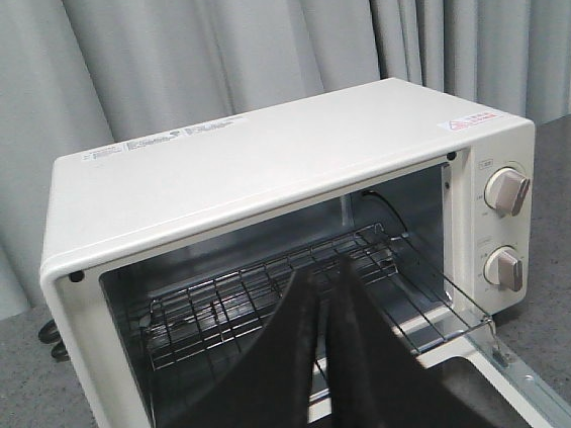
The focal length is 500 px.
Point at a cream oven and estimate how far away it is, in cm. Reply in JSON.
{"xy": [183, 228], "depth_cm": 29.7}
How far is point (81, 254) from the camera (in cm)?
28.4
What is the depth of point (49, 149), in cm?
54.6
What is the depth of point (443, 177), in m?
0.388
